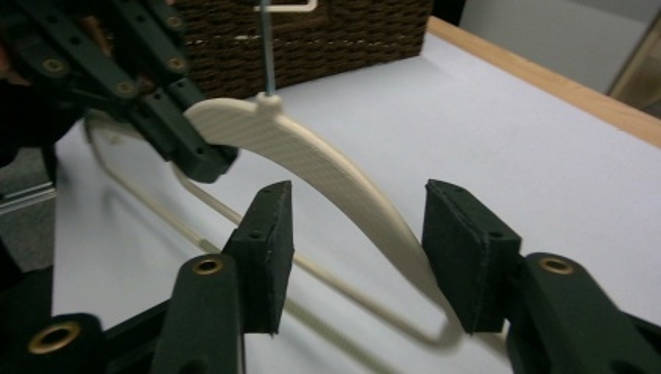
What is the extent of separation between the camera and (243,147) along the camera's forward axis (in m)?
0.126

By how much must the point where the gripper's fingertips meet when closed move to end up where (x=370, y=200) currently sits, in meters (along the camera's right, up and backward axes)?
(0.004, 0.002, 0.004)

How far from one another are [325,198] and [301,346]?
0.116 metres

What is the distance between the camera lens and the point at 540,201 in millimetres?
269

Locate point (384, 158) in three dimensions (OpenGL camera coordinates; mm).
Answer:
(49, 26, -308)

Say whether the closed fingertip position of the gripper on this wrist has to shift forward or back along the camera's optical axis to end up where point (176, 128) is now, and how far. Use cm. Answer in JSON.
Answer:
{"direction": "forward", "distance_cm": 2.0}

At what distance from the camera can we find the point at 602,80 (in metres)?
1.200

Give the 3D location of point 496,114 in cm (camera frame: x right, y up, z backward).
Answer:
(17.6, 7.6, -35.6)

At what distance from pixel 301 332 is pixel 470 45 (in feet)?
1.596

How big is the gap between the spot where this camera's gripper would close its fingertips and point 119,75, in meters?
0.107

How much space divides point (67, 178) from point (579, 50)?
5.045ft

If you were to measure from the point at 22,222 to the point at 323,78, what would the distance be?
125.3cm

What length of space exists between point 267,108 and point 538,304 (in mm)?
90

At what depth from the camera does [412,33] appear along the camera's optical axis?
1.399 feet

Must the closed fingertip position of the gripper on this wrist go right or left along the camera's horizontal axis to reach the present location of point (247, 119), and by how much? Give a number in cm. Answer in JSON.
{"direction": "left", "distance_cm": 3.8}

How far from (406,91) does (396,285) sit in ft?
0.818

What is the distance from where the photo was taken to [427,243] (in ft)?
0.329

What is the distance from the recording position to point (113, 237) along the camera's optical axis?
0.248m

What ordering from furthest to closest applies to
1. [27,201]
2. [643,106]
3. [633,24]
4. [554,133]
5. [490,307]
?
[643,106], [27,201], [633,24], [554,133], [490,307]

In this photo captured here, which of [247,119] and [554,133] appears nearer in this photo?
[247,119]

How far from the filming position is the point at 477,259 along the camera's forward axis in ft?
0.236

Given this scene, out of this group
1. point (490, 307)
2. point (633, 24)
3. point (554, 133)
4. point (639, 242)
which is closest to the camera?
point (490, 307)

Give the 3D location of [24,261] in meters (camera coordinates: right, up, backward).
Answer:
(-0.919, -0.224, -1.012)

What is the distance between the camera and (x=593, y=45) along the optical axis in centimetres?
117.8

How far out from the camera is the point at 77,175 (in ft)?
0.973

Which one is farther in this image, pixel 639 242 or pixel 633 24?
pixel 633 24

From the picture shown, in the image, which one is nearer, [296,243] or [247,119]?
[247,119]
